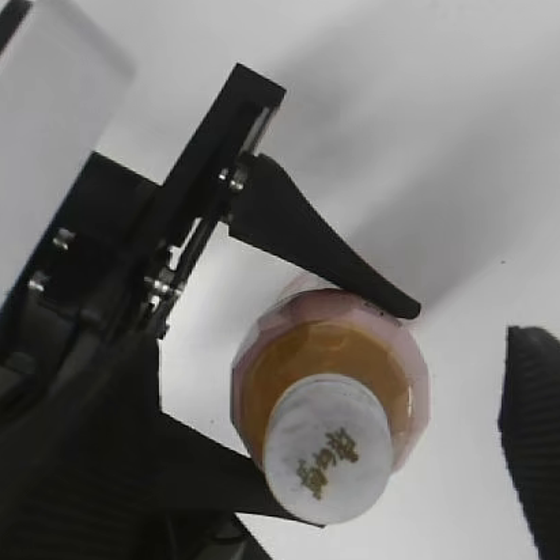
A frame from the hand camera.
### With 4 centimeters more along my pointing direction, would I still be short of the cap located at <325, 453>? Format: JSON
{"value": false}

